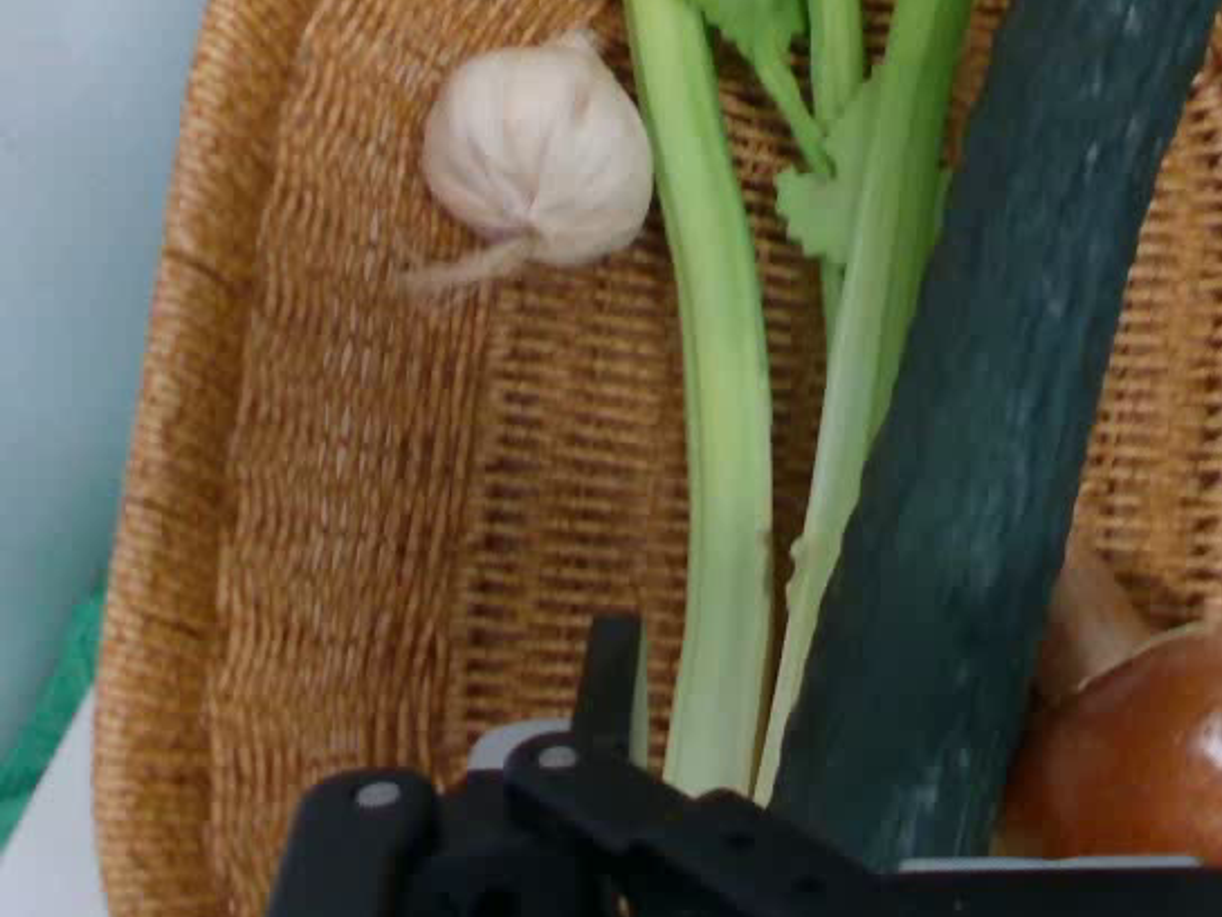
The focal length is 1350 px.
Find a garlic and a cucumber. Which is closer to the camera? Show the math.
Garlic: at (535, 158), depth ~ 27.5 cm
Cucumber: at (1011, 405), depth ~ 22.5 cm
Compare the depths: 22.5 < 27.5
Closer: cucumber
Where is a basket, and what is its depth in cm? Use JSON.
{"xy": [245, 522], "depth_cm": 28.1}
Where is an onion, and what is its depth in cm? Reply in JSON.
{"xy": [1157, 756], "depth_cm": 21.3}
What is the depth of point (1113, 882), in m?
0.12
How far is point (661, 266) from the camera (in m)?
0.31
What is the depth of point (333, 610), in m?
0.29
